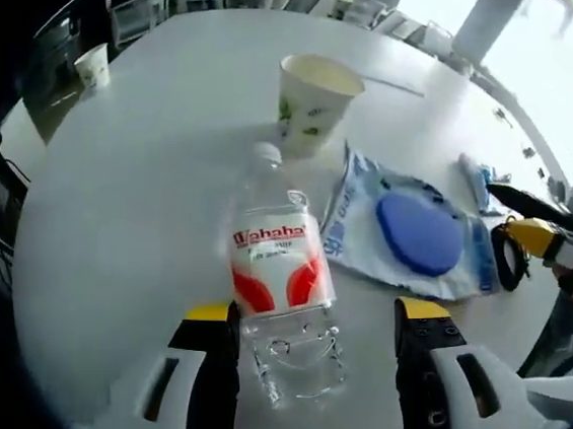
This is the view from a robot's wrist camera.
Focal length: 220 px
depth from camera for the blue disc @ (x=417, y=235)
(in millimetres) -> roughly 168 millimetres
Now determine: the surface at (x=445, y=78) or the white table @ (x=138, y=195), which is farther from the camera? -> the surface at (x=445, y=78)
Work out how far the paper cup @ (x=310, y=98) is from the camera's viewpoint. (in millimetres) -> roughly 142 millimetres
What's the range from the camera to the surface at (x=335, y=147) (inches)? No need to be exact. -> roughly 9 inches
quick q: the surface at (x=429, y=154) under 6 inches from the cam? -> no
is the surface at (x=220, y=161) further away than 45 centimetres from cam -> no
